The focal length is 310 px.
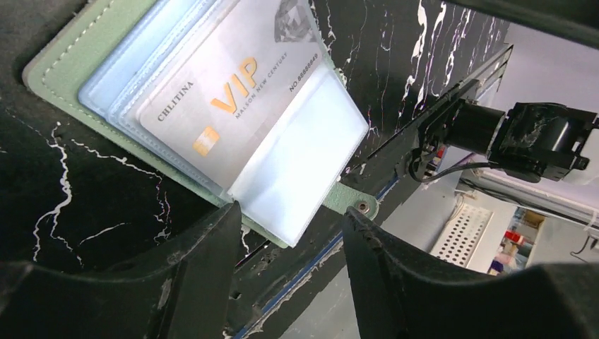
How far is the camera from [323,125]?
17.6 centimetres

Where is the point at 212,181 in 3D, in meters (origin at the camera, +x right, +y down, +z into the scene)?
(-0.036, 0.004, 0.135)

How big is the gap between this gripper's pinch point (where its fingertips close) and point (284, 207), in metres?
0.023

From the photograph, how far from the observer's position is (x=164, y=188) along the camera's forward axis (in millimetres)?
131

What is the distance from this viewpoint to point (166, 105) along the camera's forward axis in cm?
10.6

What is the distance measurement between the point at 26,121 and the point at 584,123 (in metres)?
0.454

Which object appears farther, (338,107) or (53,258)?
(338,107)

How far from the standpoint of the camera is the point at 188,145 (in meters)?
0.119

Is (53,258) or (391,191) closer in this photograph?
(53,258)

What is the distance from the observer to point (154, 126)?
0.106 m

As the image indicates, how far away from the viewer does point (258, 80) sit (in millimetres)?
133

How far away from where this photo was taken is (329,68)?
168 millimetres

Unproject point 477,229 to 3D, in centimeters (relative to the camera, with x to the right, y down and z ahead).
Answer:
(47.0, 14.5, 77.8)

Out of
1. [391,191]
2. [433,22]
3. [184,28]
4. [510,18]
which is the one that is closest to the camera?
[510,18]

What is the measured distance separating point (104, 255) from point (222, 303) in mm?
51

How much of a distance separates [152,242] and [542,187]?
2.546ft

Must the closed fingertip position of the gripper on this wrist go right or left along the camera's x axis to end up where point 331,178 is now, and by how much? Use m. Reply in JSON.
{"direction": "right", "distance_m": 0.026}

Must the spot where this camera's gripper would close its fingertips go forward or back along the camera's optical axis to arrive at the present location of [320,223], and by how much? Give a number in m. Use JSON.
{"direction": "forward", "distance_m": 0.109}

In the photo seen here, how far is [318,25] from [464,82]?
349 millimetres

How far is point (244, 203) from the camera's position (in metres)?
0.153

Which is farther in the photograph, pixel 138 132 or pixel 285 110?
pixel 285 110

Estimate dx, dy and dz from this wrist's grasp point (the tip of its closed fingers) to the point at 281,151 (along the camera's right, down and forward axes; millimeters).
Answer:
(-4, -29, 9)

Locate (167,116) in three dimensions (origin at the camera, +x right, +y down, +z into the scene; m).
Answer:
(-0.045, -0.020, 0.108)

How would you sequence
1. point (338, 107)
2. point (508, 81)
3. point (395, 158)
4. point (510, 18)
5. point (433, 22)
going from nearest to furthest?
point (510, 18)
point (338, 107)
point (433, 22)
point (395, 158)
point (508, 81)

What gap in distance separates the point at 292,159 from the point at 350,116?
53 millimetres

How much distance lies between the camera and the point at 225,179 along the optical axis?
0.140 meters

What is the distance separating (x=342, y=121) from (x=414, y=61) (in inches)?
5.51
